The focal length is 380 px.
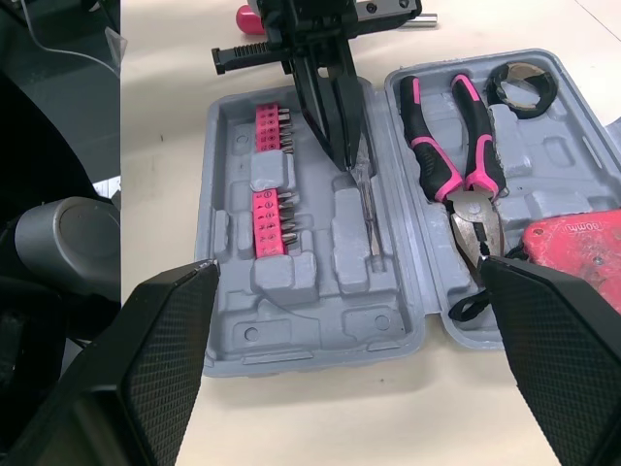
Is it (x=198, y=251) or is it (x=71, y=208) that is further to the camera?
(x=71, y=208)

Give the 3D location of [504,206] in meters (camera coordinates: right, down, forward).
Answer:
(0.108, -0.015, 0.212)

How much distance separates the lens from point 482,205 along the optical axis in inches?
8.20

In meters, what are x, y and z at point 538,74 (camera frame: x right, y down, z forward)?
(0.152, -0.106, 0.252)

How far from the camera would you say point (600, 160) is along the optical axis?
216mm

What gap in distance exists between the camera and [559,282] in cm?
7.1

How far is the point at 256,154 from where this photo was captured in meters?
0.246

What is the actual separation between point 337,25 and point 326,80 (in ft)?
0.091

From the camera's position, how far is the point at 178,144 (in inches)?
11.76

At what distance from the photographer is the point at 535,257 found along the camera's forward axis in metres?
0.190

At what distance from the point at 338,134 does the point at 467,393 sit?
0.154 metres

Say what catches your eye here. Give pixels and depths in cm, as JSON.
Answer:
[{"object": "small black tape roll", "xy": [520, 86], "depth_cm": 25.5}]

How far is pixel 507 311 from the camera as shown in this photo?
0.089 metres

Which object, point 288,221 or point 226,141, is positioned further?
point 226,141

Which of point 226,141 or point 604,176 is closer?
point 604,176

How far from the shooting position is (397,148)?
0.235 m

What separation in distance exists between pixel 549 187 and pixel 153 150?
278 mm

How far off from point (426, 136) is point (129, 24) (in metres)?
0.340
